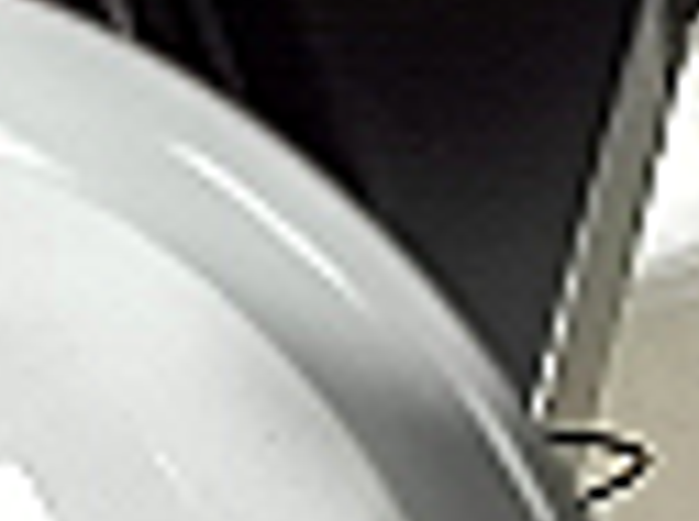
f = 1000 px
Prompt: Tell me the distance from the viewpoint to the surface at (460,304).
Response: About 40.5 cm from the camera.

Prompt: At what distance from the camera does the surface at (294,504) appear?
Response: Approximately 13.0 cm.

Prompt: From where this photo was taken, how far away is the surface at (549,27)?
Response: Looks like 38.0 cm.

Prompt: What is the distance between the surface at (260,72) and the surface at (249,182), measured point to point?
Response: Close to 31.9 cm.

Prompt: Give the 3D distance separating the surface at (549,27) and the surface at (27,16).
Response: Looks like 29.8 cm.

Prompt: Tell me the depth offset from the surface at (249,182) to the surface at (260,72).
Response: Roughly 31.0 cm farther from the camera.

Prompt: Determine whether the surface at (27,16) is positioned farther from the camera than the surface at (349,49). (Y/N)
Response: N

